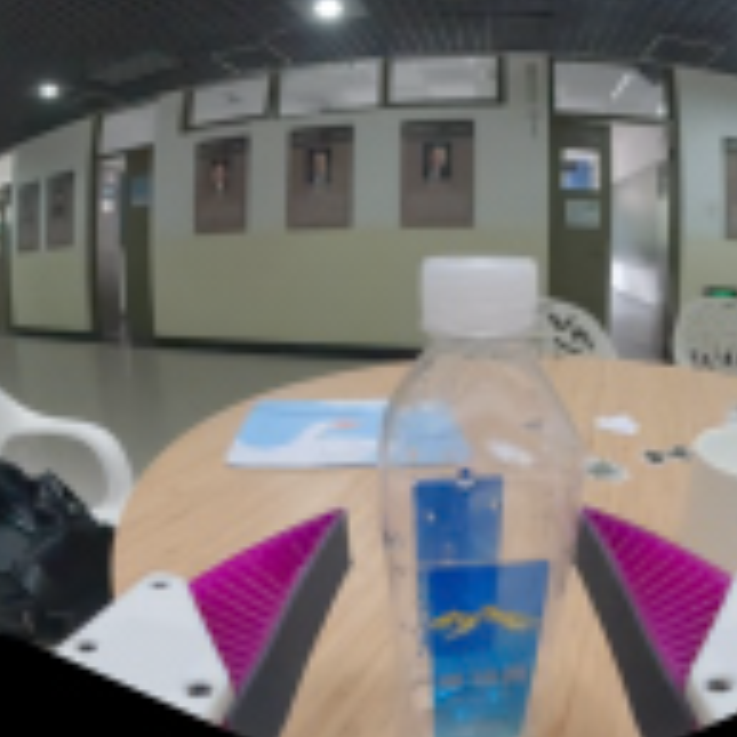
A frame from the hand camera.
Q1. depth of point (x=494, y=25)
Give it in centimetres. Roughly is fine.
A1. Maybe 283 cm.

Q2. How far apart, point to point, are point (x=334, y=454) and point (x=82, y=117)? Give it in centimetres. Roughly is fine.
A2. 518 cm

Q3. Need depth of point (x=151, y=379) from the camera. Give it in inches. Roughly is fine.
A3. 145 in, roughly.

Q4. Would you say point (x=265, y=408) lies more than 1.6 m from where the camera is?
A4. no

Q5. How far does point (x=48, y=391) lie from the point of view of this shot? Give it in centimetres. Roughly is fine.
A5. It's roughly 333 cm from the lens.

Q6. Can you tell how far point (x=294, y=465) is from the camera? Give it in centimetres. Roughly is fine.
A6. Roughly 50 cm from the viewpoint.

